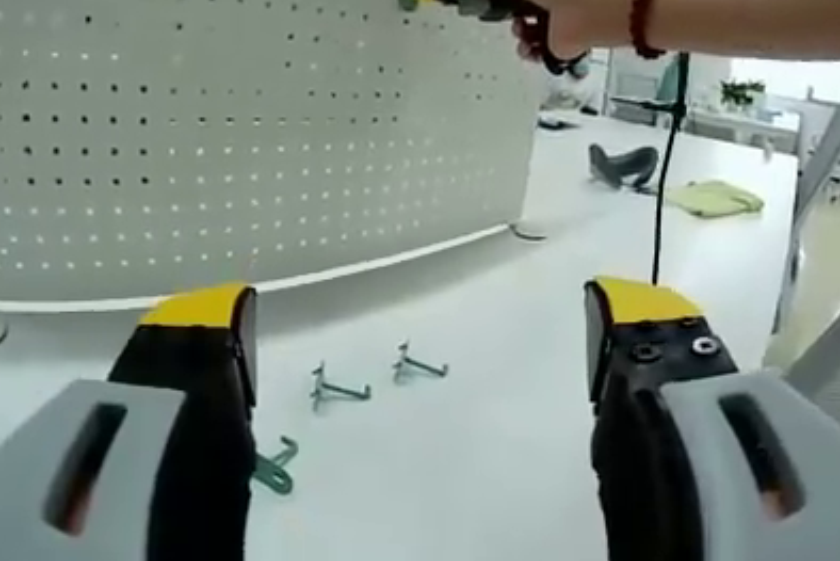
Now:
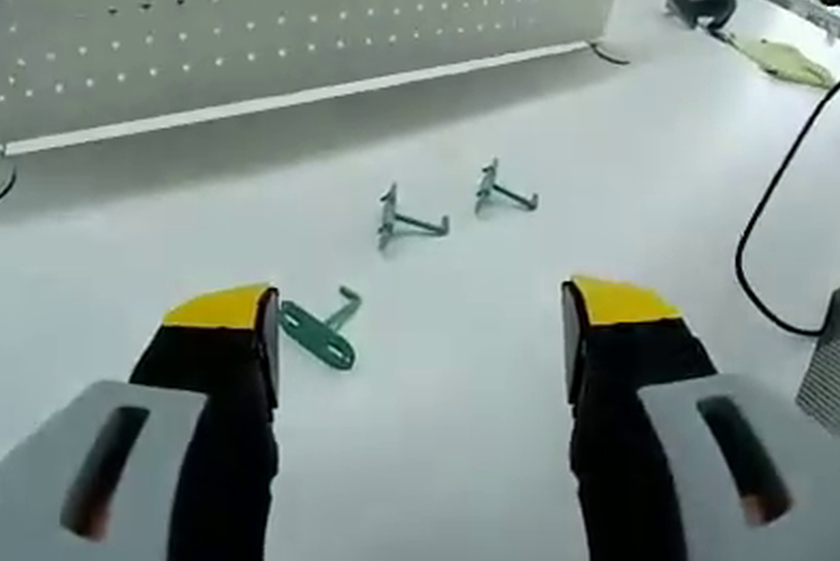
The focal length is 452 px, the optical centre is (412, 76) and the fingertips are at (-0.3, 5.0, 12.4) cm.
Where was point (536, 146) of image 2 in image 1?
[448, 326]
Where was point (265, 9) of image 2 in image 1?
[214, 194]
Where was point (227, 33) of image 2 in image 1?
[182, 211]
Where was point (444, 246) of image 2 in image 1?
[367, 408]
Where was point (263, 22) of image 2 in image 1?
[213, 205]
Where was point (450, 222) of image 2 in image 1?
[372, 390]
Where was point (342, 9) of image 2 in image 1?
[278, 196]
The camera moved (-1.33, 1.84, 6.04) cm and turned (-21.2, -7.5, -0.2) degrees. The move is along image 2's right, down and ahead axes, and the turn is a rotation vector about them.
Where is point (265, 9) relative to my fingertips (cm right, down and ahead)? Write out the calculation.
In image 1: (214, 194)
Lens distortion: too large to triangulate
Estimated depth ≈ 32.2 cm
Right of the camera ≈ -11.0 cm
Down from the camera ≈ -5.0 cm
Offset = (right, down, depth) - fingertips = (-11.0, -5.0, 32.2) - (-0.3, 5.0, 12.4) = (-10.7, -10.0, 19.8) cm
If I closed now, would that point be between the fingertips? no
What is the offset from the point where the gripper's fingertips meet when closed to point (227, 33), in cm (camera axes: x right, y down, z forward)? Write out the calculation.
In image 1: (182, 211)
Lens distortion: too large to triangulate
Estimated depth ≈ 31.3 cm
Right of the camera ≈ -13.7 cm
Down from the camera ≈ -3.2 cm
Offset = (right, down, depth) - fingertips = (-13.7, -3.2, 31.3) - (-0.3, 5.0, 12.4) = (-13.4, -8.2, 18.9) cm
If I closed now, would that point be between the fingertips? no
